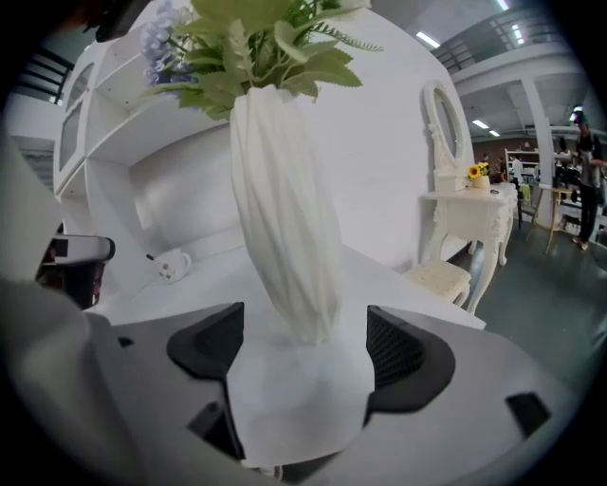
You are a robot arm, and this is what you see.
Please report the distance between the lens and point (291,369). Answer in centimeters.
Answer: Approx. 11.7 cm
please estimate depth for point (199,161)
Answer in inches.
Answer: Approx. 18.9 in
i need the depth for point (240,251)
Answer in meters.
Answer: Approx. 0.516 m
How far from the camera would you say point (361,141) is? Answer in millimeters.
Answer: Approx. 574 mm
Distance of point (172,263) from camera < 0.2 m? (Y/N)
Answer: N
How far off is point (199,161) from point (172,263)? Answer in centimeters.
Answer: Approx. 42.3 cm
